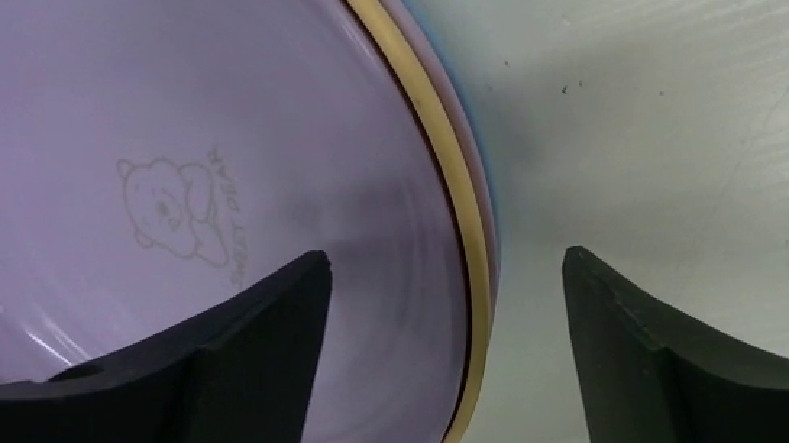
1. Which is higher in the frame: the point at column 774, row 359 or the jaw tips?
the jaw tips
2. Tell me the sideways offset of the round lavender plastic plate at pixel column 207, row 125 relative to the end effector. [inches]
left by 3 in
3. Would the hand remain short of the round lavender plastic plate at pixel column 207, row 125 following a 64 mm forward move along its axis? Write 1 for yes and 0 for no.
0
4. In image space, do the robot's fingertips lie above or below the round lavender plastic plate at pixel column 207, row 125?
below
